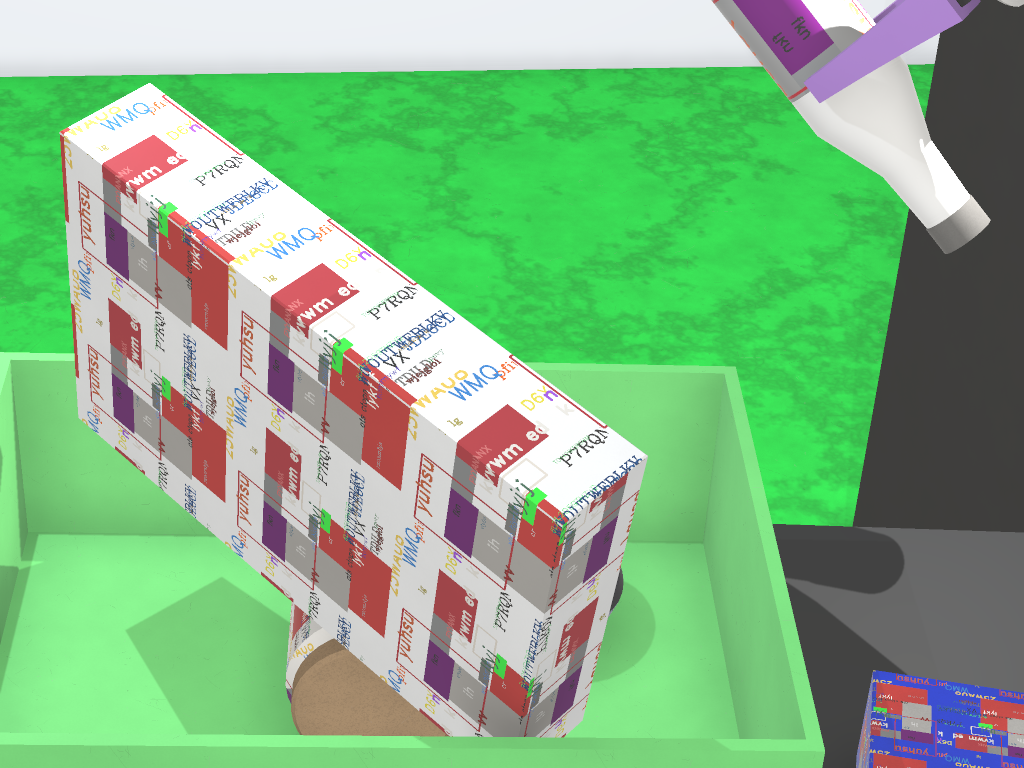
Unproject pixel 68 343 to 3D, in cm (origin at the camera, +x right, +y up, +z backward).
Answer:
(-57.6, 5.3, -269.6)

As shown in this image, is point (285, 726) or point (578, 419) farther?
point (285, 726)

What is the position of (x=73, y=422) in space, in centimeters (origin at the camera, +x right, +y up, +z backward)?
(-24.0, -2.1, -113.7)

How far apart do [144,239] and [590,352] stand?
6.056ft

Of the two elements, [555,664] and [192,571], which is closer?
[555,664]

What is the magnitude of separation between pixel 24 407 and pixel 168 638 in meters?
0.149

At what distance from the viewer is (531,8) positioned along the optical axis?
338.6cm

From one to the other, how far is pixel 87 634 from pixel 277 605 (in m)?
0.103

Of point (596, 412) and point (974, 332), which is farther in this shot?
point (974, 332)

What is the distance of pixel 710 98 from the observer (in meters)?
3.390

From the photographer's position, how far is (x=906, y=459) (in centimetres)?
214.7

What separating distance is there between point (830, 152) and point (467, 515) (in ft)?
8.194

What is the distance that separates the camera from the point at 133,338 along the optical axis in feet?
3.181

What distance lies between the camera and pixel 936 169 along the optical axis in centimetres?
110.4

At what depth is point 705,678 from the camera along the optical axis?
110.3cm

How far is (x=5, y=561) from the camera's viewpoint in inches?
43.66

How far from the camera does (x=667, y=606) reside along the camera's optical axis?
1.151 meters
